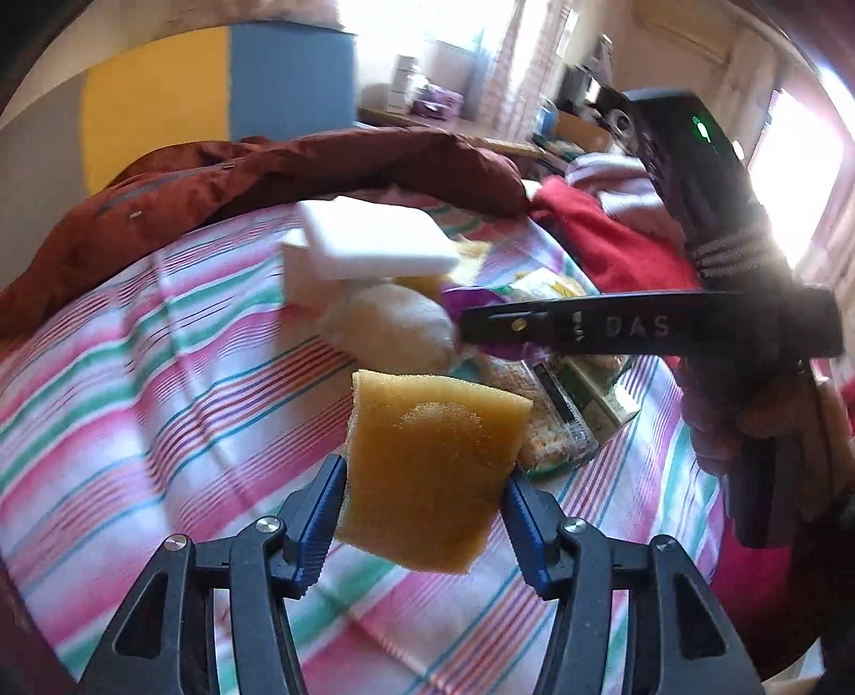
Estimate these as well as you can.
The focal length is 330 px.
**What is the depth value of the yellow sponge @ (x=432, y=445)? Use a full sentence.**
In this image, the depth of the yellow sponge @ (x=432, y=445) is roughly 10.2 centimetres.

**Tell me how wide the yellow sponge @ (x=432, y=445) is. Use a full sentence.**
The physical width of the yellow sponge @ (x=432, y=445) comes out to 5.3 centimetres.

